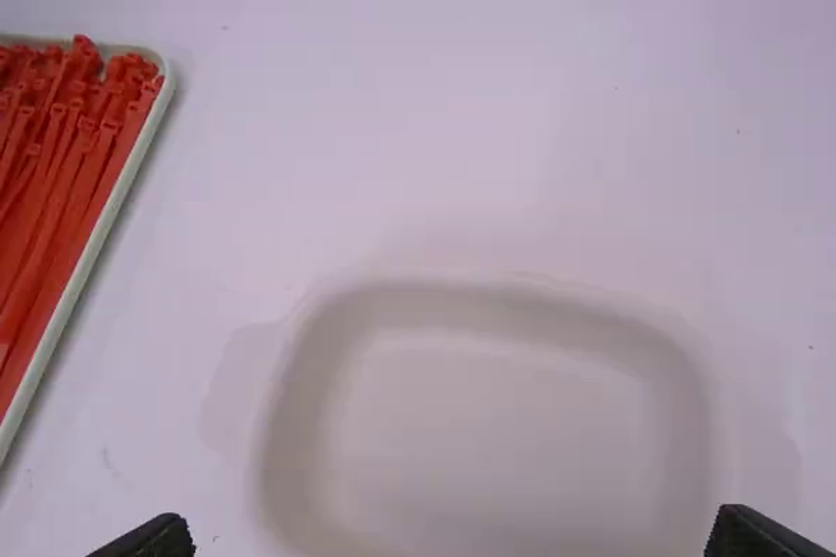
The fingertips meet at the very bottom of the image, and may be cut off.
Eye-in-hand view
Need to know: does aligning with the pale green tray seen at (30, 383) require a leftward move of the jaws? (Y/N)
Y

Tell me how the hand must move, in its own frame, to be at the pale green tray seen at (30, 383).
left 0.221 m / down 0.071 m / forward 0.175 m

